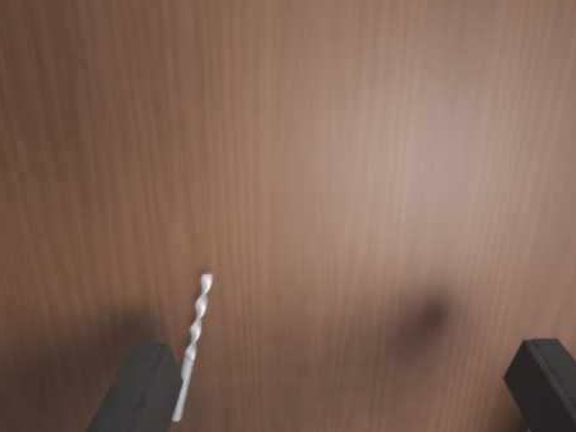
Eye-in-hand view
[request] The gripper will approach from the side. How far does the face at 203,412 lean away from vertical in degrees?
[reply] 90 deg
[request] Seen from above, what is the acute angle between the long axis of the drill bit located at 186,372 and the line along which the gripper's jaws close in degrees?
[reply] 74 deg
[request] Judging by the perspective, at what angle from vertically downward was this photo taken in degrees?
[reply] 14 deg
